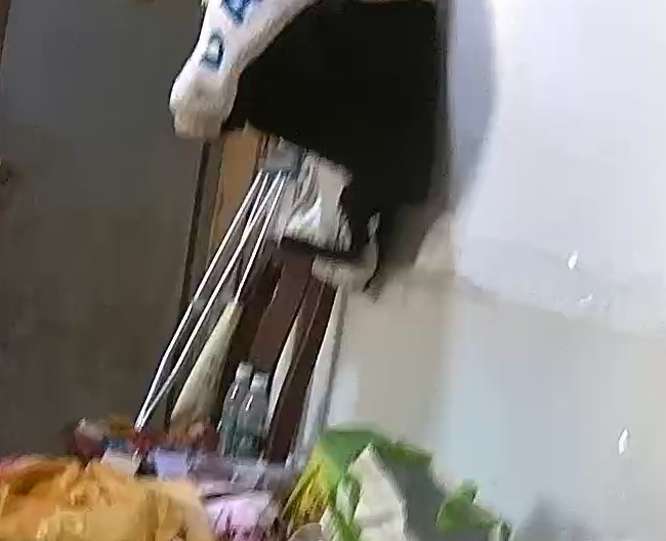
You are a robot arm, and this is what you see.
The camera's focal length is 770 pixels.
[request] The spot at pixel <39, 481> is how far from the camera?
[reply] 113.5 centimetres
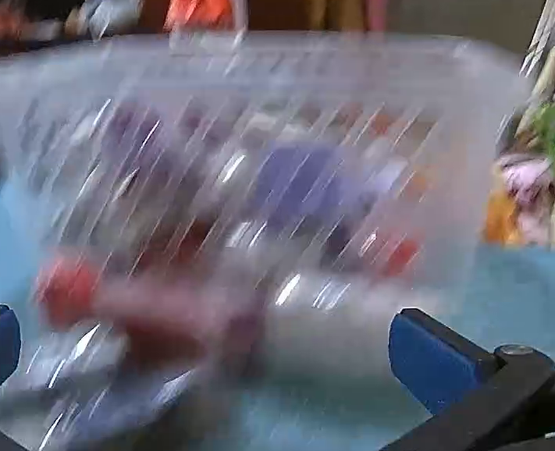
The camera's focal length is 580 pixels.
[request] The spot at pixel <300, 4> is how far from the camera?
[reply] 237.0 centimetres
